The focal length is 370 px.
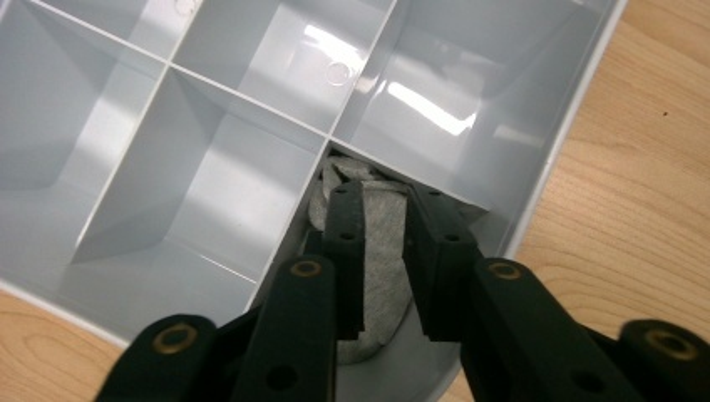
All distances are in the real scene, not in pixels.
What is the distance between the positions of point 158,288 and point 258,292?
53 millimetres

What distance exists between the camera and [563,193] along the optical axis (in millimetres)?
176

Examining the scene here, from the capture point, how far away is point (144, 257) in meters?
0.155

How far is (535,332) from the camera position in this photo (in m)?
0.054

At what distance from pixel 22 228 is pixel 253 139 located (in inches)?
3.69

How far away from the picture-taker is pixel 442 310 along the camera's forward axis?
76 millimetres

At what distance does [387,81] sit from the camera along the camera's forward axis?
178 mm

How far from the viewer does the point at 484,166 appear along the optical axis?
14.6 centimetres

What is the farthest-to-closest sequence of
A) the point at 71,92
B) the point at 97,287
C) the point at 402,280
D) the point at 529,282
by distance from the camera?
the point at 71,92 > the point at 402,280 > the point at 97,287 > the point at 529,282

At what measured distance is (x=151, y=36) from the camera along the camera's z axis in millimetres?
180

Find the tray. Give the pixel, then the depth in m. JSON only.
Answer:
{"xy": [210, 158], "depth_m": 0.177}

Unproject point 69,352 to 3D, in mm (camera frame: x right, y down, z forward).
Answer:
(-140, 75, 177)

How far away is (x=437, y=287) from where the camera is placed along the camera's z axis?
7.4cm

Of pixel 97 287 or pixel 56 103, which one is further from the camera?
pixel 56 103

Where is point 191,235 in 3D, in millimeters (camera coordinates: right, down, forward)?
(-79, 17, 176)

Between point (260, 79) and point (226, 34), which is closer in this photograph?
point (226, 34)

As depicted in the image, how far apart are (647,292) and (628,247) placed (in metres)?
0.023

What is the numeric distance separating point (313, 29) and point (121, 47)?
86 mm
